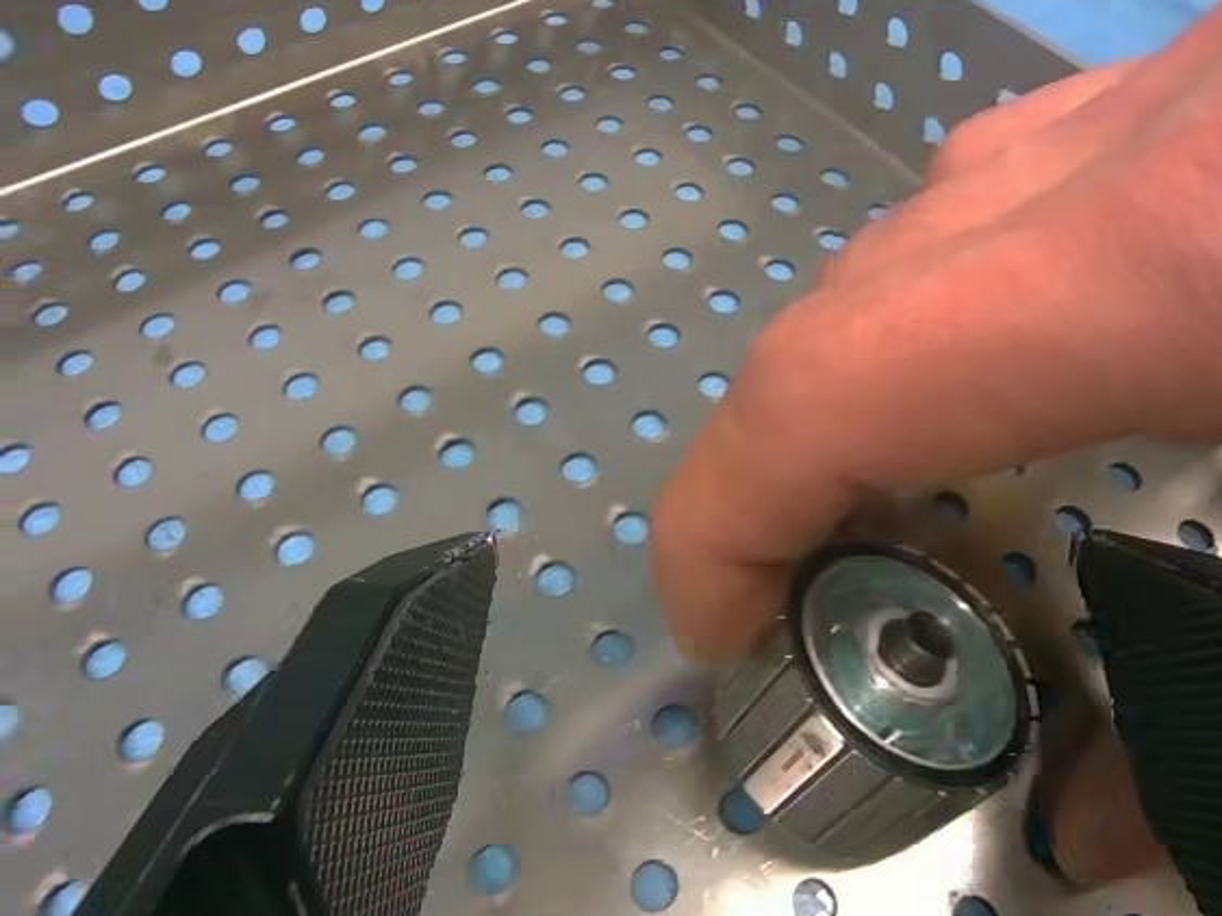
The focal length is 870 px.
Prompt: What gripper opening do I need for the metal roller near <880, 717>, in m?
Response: 0.033 meters

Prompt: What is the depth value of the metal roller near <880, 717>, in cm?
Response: 10.7 centimeters

